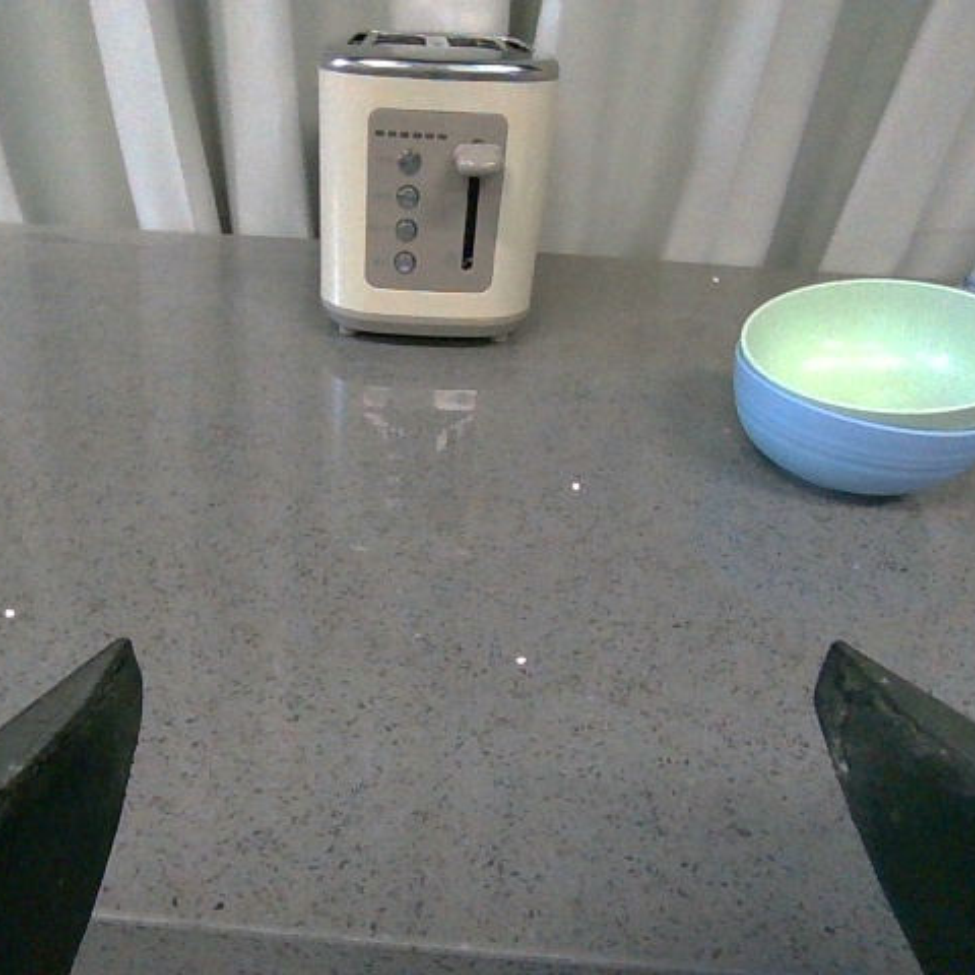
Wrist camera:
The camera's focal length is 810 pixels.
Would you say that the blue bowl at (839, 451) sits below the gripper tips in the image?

no

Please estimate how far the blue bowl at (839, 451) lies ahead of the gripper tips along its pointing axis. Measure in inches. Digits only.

10.3

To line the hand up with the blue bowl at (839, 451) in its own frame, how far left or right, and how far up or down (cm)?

right: 20.1 and down: 10.1

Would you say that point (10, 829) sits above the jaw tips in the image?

no

